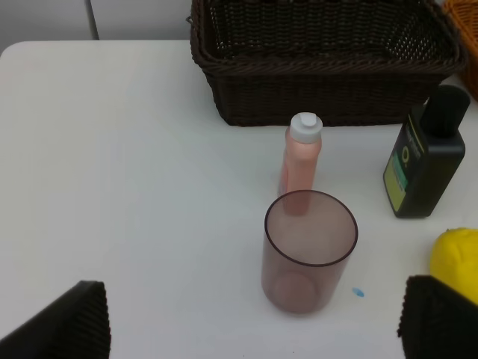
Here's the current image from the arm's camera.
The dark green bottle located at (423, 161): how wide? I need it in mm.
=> 66mm
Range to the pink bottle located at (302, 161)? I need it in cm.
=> 40.5cm
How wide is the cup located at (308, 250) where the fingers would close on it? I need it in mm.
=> 65mm
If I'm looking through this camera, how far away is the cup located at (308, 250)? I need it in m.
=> 0.374m
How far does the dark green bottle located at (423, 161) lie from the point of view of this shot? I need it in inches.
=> 15.8in
